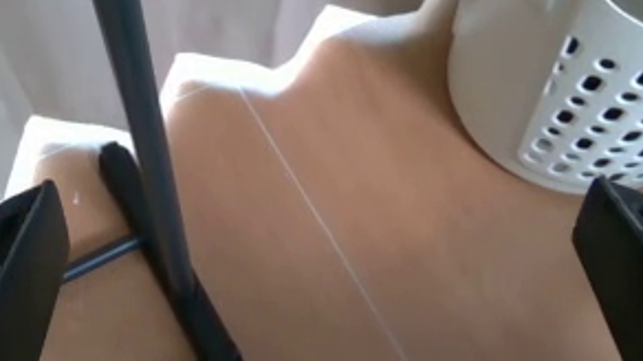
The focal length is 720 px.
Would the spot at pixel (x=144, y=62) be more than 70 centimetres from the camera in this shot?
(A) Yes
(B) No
B
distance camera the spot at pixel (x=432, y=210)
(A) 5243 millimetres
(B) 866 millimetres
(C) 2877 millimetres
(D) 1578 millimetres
B
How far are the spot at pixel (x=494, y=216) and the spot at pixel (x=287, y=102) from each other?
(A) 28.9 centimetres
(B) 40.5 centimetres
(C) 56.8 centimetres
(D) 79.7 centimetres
A
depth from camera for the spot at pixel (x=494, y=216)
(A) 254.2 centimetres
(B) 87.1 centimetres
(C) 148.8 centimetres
B
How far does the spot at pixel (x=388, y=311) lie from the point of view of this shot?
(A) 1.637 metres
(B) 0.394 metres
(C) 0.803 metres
C
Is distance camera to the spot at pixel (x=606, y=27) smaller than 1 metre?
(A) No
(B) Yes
B
